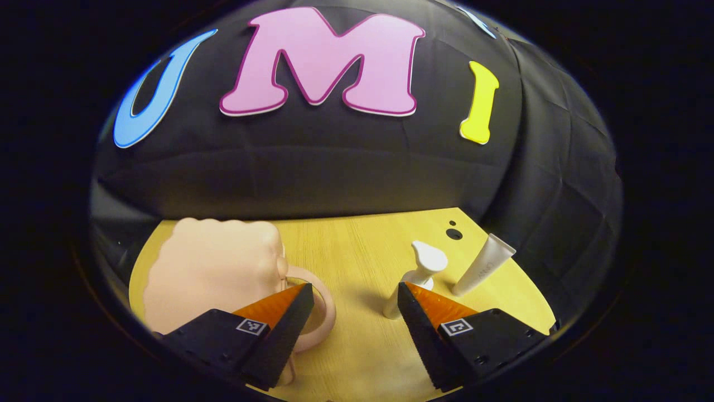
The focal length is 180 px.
**Need the farther of the spot at pixel (321, 200) and the spot at pixel (357, 124) from the camera.**
spot at pixel (321, 200)

**Judging from the image, how far is the spot at pixel (331, 238) from the spot at pixel (366, 138)? Measure in mm. No need to be exact.**
276

**So how far is the spot at pixel (514, 214) from the spot at pixel (321, 200)? Measure in mm. No need to be exact.**
834

**Answer this for the image: the spot at pixel (514, 214) closer to the camera than the spot at pixel (368, 154)? (Y/N)**
N

**Which has the lower depth value, the spot at pixel (331, 238) or the spot at pixel (366, 138)?**
spot at pixel (366, 138)

**What's the z-distance of the spot at pixel (472, 320) from the camera? Measure in mm. No need to be exact.**
62

**Based on this photo, what's the distance between the spot at pixel (368, 154) and the spot at pixel (357, 124)? Measure in mm. No need to be exact.**
90

